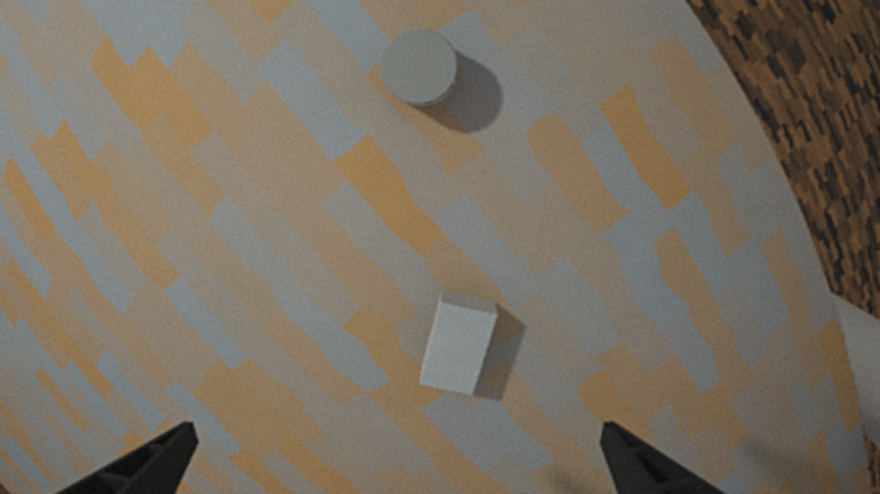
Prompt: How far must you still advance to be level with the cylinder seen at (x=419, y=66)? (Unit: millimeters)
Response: 101 mm

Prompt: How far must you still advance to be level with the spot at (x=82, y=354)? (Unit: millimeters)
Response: 133 mm

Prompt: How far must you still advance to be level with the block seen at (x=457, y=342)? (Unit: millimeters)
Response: 104 mm

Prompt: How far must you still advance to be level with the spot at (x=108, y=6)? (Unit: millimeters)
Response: 131 mm

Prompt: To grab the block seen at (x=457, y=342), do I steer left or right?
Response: Right

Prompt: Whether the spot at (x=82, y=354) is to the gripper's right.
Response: No

